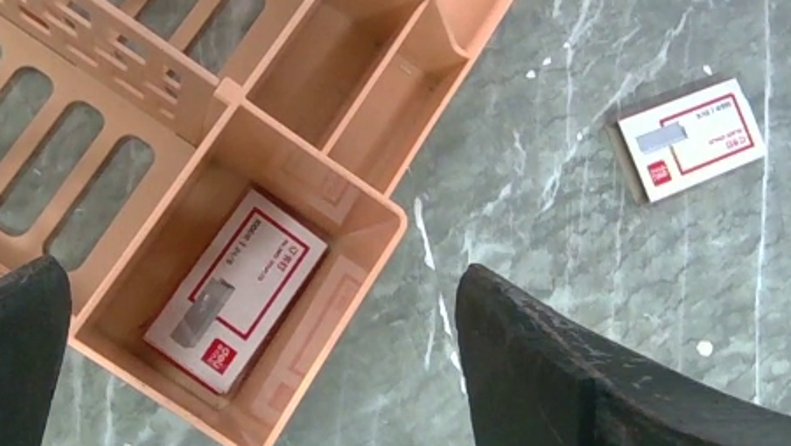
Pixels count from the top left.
Q: How far off is the white-and-red box located at (237, 290) from the hand's fingertips? In centimeters, please. Answer in JSON.
A: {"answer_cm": 13.6}
